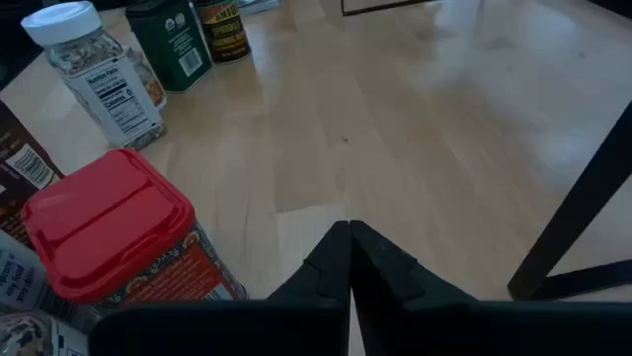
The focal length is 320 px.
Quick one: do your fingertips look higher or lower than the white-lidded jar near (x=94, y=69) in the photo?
The fingertips are lower in the photo.
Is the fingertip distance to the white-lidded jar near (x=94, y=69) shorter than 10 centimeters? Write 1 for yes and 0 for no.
0
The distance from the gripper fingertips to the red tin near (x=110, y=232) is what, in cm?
The red tin near (x=110, y=232) is 8.3 centimeters away.
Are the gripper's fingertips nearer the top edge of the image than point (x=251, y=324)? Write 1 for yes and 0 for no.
1.
